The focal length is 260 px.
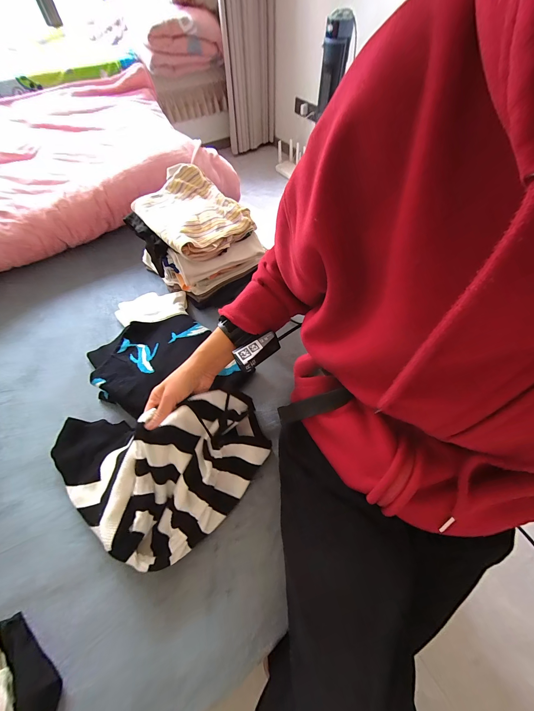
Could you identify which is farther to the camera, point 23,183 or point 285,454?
point 23,183

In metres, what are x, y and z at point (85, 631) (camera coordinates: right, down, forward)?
(-0.232, 0.352, 0.342)

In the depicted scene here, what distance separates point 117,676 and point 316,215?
1.809ft

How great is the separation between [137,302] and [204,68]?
6.512 feet

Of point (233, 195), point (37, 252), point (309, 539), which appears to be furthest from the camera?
point (233, 195)

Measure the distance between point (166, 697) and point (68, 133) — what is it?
4.598ft

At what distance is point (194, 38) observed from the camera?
155.4cm

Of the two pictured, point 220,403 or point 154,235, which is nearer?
point 220,403

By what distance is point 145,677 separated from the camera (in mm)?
321

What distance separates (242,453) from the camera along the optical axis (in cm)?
42.3

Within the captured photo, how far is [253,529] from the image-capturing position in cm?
40.3

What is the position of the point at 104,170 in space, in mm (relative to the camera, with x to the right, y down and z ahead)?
(-496, -567, 799)

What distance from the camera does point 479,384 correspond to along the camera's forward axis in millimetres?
186

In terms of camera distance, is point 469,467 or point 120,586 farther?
point 120,586

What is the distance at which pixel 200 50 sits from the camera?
159.1 cm

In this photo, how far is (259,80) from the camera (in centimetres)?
201.0

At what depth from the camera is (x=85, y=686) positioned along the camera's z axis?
318 millimetres

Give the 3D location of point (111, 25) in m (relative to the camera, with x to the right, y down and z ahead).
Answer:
(-0.921, -1.954, 1.532)

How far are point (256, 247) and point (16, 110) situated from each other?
109.1 cm

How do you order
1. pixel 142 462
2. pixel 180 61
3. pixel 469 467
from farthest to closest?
pixel 180 61
pixel 142 462
pixel 469 467

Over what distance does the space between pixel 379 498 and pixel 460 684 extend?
2.670 feet

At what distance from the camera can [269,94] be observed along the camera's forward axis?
82.88 inches

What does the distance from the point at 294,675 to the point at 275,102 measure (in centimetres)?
304.6
